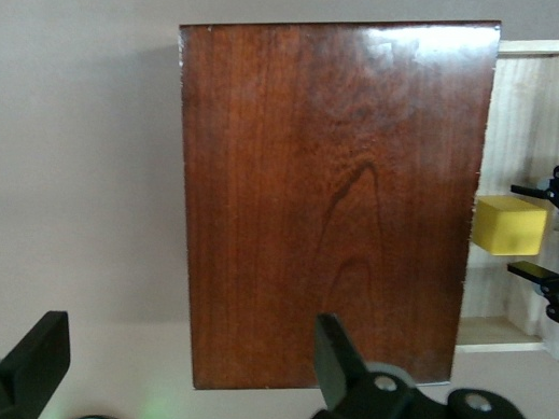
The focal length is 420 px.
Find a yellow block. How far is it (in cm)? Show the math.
Position in the image: (507, 223)
Endpoints: (503, 254), (514, 198)
Span in the image = sqrt((514 - 503)^2 + (254 - 198)^2) = 57 px
Actual span: about 6.1 cm
Distance = focal length * actual span / span in the image = 420 * 6.1 / 57 = 44.9 cm
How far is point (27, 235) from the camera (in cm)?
60.4
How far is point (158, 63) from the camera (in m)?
0.544
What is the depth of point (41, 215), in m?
0.597
